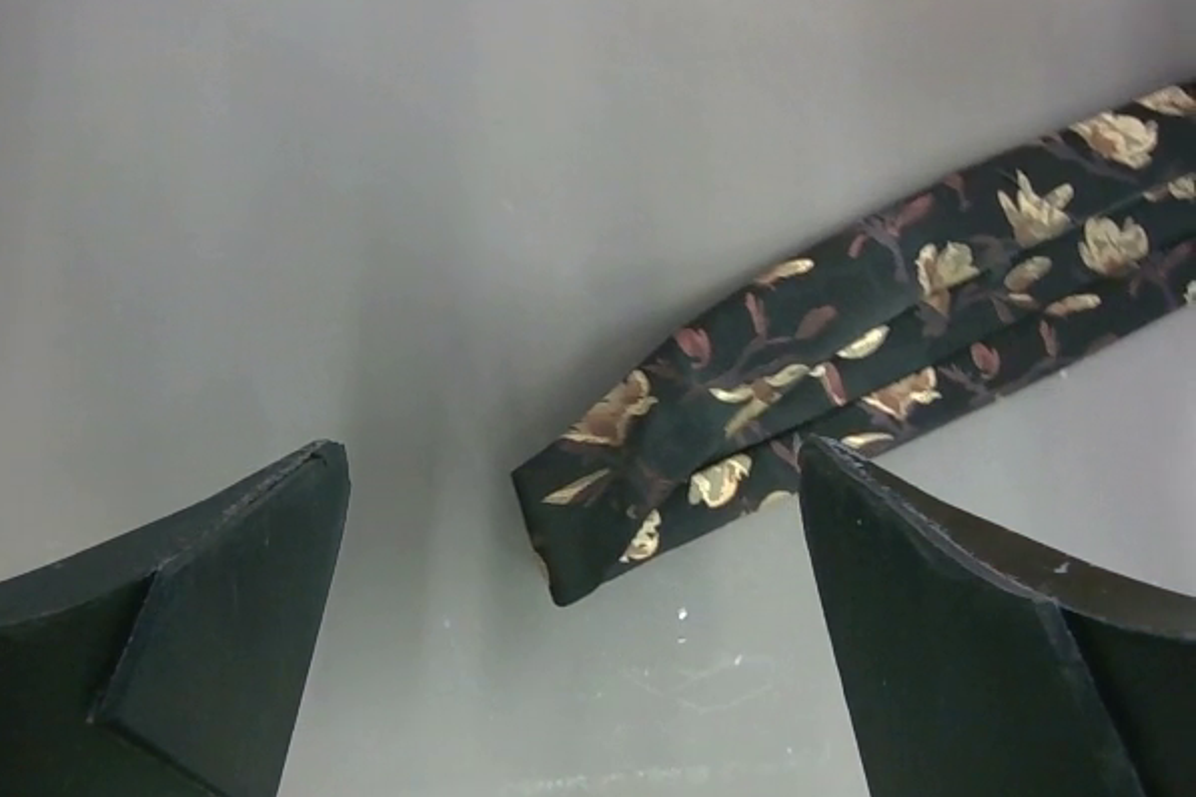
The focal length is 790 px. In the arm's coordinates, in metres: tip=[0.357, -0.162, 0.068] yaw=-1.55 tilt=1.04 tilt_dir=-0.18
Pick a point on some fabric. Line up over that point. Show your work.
Fabric: pixel (1038, 255)
Going straight down, the gripper lands at: (531, 460)
Offset right in the picture ≈ 0.182 m
Offset up in the picture ≈ 0.069 m
Picture right, in the arm's axes = (cos(yaw), sin(yaw)) = (cos(-1.55), sin(-1.55)) = (0.021, -1.000)
Picture up, in the arm's axes = (-sin(yaw), cos(yaw)) = (1.000, 0.021)
Move = offset right × picture right + offset up × picture up = 0.182 × (0.021, -1.000) + 0.069 × (1.000, 0.021) = (0.073, -0.181) m
New position = tip + move = (0.357, -0.162) + (0.073, -0.181) = (0.430, -0.343) m
Distance to move = √(0.073² + (-0.181)²) = 0.195 m
Lined up to begin with (within 0.02 m)? 0.195 ≥ 0.02, so no
